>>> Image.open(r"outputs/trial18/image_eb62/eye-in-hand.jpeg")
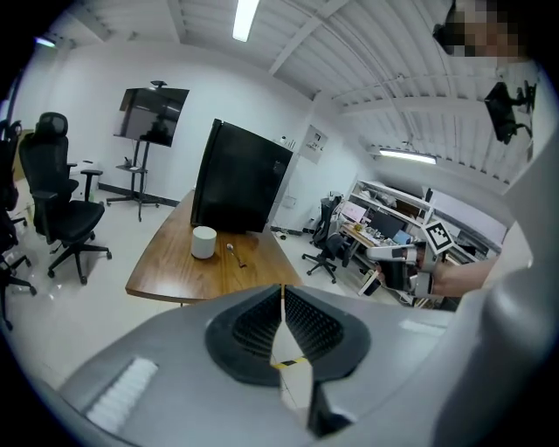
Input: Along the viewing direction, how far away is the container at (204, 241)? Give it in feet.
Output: Maybe 1.3 feet.
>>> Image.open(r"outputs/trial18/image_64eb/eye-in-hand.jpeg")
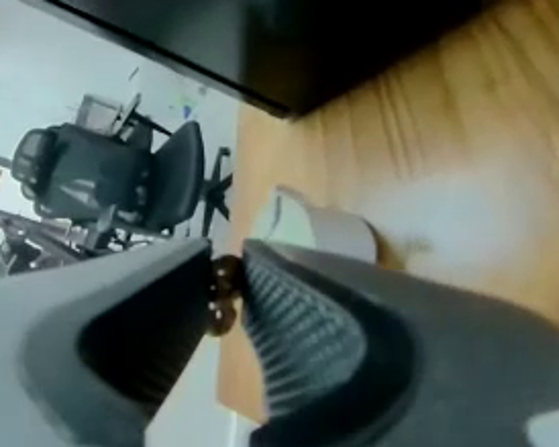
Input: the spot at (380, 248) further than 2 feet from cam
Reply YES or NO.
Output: NO
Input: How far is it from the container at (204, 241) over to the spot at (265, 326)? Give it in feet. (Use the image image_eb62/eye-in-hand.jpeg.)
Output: Roughly 1.3 feet in a straight line.
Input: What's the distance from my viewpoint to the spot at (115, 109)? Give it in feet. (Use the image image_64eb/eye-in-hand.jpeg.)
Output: Looks like 11.4 feet.
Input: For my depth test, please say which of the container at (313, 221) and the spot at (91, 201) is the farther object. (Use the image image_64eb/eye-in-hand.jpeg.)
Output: The more distant is the spot at (91, 201).
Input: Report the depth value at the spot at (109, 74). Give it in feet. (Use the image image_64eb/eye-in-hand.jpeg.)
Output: Approximately 9.1 feet.
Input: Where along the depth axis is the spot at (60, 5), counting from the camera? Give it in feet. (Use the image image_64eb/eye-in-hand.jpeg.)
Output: Depth: 0.6 feet.
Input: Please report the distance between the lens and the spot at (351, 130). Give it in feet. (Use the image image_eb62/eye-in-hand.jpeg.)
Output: Maybe 8.0 feet.
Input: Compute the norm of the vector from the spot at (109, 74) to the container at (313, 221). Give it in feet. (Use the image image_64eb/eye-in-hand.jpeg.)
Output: Straight line: 11.5 feet.
